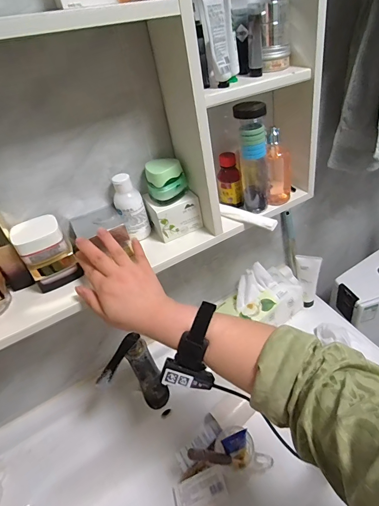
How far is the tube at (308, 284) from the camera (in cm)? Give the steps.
Opposite edges: (308, 255), (308, 307)
Physical size ≈ 12.6 cm
Size in the image = 307 - 255 = 52 px
Focal length ≈ 320 px
Depth = focal length · physical size / size in the image = 320 · 12.6 / 52 = 77.5 cm
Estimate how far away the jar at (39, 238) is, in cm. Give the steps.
Opposite edges: (16, 251), (61, 230)
Physical size ≈ 7.2 cm
Size in the image = √((61 - 16)² + (251 - 230)²) = 50 px
Depth = focal length · physical size / size in the image = 320 · 7.2 / 50 = 46.1 cm
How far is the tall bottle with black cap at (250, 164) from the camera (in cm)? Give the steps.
Opposite edges: (249, 100), (252, 212)
Physical size ≈ 19.2 cm
Size in the image = √((252 - 249)² + (212 - 100)²) = 112 px
Depth = focal length · physical size / size in the image = 320 · 19.2 / 112 = 54.9 cm
